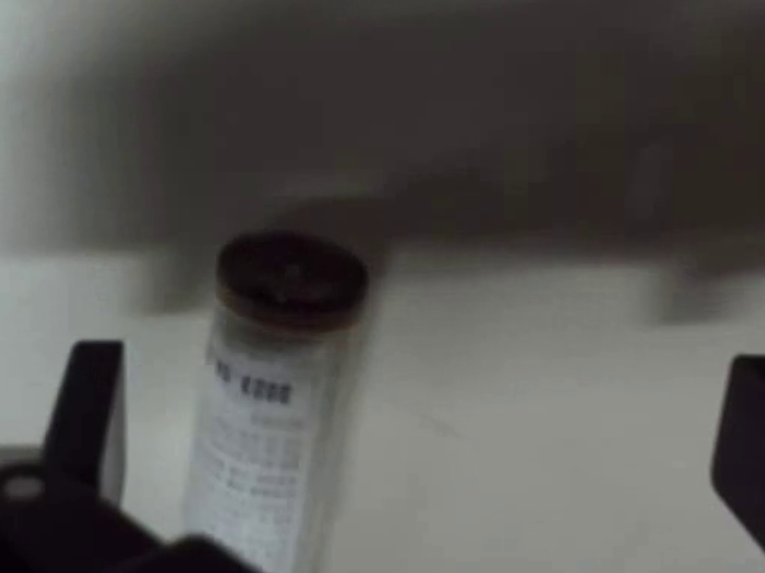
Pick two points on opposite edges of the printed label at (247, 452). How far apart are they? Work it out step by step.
Real size ≈ 2.1 cm
Endpoints: (193, 445), (318, 463)
Size in the image = sqrt((318 - 193)^2 + (463 - 445)^2) = 126 px
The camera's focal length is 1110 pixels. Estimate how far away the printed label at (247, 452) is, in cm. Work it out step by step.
Depth = focal length * real size / size in the image = 1110 * 2.1 / 126 = 18.5 cm
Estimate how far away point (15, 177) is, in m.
0.178
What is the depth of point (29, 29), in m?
0.168
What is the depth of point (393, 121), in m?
0.176
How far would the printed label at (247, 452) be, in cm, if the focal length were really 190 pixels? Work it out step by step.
Depth = focal length * real size / size in the image = 190 * 2.1 / 126 = 3.2 cm
